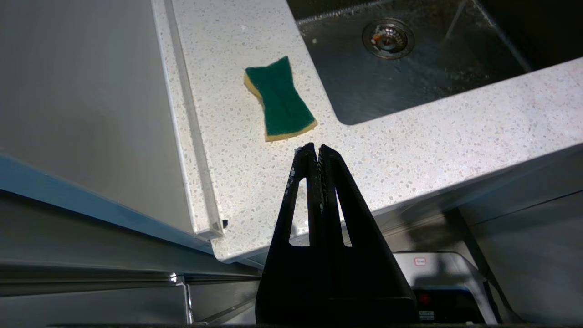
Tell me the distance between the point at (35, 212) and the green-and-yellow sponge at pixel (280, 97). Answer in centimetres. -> approximately 23.9 cm
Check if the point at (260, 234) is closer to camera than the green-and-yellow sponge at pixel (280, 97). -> yes
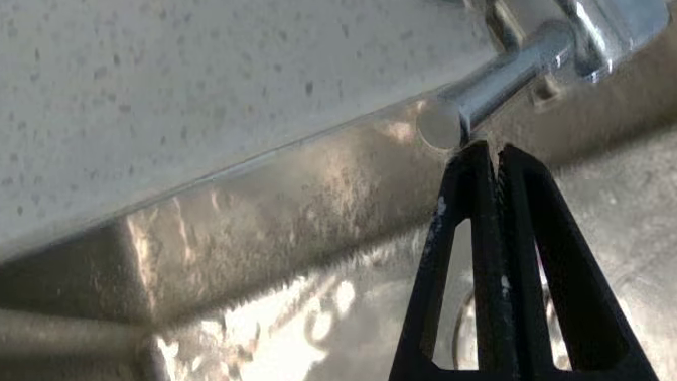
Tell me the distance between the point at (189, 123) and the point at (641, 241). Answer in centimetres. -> approximately 31.2 cm
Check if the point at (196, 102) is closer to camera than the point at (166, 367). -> yes
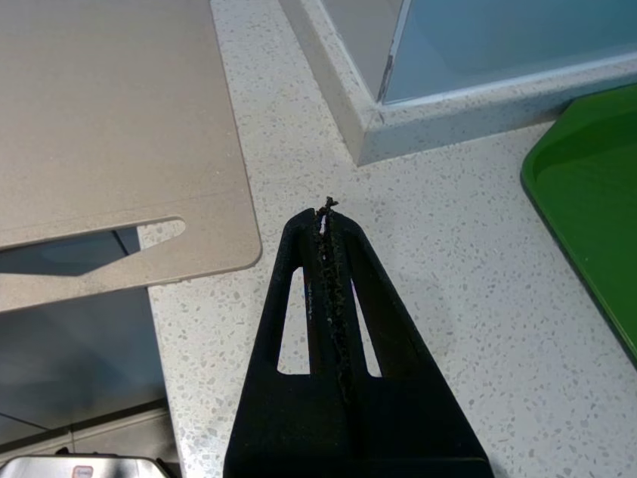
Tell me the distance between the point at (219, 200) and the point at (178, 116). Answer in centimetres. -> approximately 8.7 cm
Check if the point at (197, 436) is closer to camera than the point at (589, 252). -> yes
